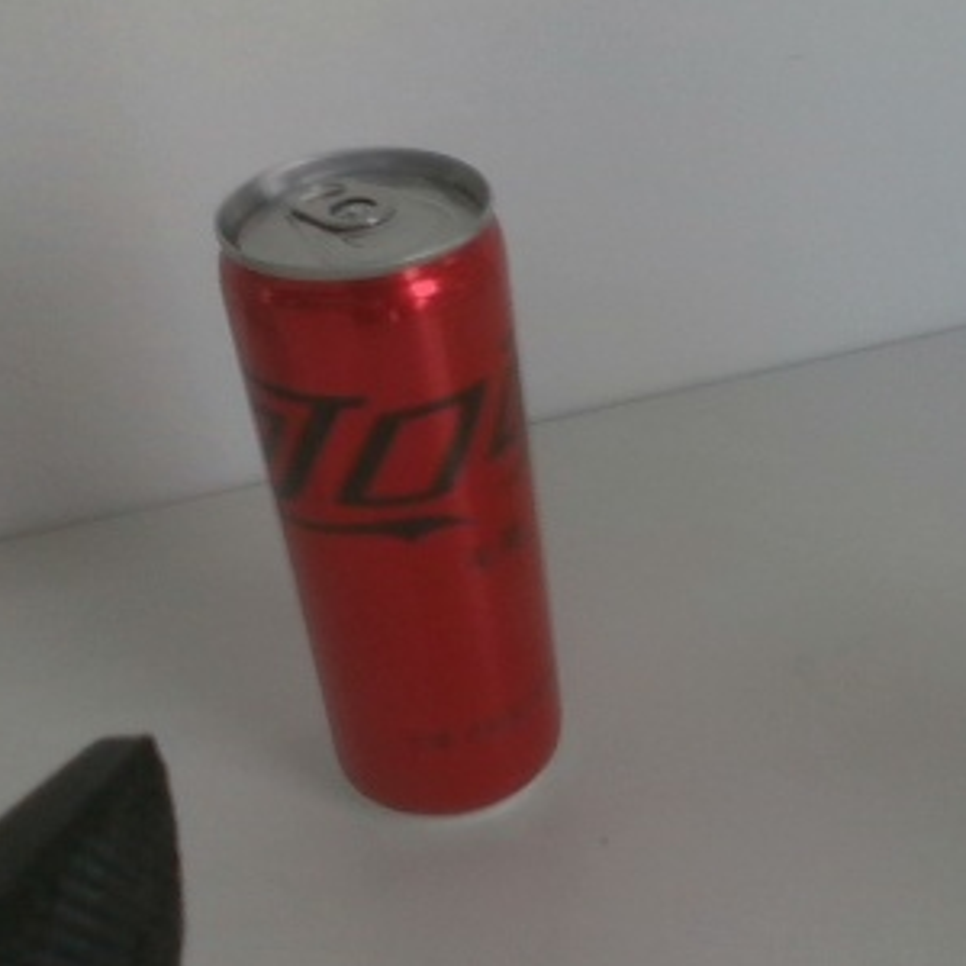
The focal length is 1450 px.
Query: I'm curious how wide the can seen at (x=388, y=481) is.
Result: Close to 52 mm.
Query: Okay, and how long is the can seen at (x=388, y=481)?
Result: close to 153 mm
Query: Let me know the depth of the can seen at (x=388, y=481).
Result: I'd say 281 mm.
